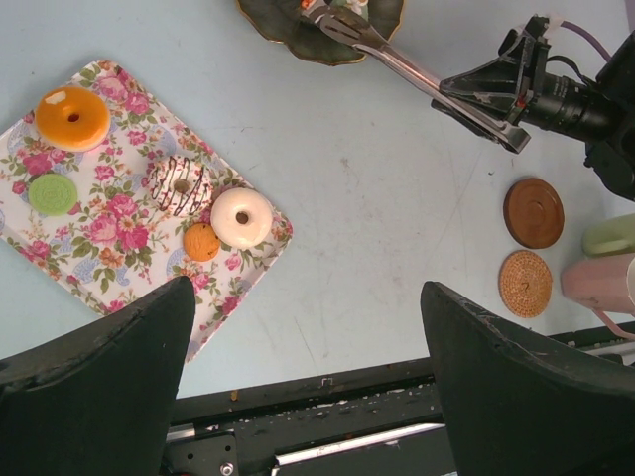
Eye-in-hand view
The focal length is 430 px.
Prompt: To push the orange doughnut at (71, 111) off the farther of the photo's left and right edges, which side of it do I poke, left or right?
Response: left

Prompt: If you cut the photo vertically between the white doughnut at (241, 205) and the orange doughnut at (71, 111), would the orange doughnut at (71, 111) be on the left-hand piece?
Response: yes

Prompt: With y measured upward from the image's bottom edge, which of the white doughnut at (241, 205) or the orange doughnut at (71, 111) comes first when sorting by y ascending?
Response: the white doughnut

Prompt: If you slide a sheet of paper down over the printed photo from its top edge, which of the orange doughnut at (71, 111) or the white doughnut at (241, 205) gets hidden first?
Response: the orange doughnut

